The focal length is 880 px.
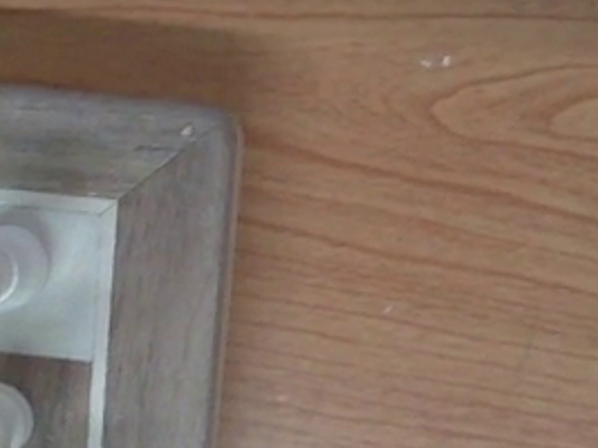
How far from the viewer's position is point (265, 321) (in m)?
0.20

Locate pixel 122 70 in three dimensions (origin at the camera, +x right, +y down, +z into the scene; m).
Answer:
(-0.040, -0.034, 0.198)

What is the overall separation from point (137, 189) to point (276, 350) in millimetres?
53

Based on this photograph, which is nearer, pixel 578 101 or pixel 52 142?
pixel 52 142

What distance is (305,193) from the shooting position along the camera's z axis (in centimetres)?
20.0

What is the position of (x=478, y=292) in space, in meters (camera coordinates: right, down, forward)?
(0.041, 0.016, 0.201)

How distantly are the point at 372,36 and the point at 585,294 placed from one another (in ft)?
0.25

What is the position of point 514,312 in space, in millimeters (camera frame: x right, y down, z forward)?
(49, 20, 201)

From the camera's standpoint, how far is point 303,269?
0.20m

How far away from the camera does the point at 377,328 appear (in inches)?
7.96

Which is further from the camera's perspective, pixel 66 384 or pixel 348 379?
pixel 348 379

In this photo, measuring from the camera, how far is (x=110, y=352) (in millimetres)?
179

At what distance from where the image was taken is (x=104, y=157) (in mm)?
174

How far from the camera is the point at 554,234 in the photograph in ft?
0.66

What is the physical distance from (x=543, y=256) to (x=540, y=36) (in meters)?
0.05

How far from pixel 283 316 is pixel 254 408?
23mm

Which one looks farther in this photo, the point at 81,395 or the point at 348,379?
the point at 348,379

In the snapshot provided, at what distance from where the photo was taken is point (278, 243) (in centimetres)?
20.1

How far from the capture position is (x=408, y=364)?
203mm
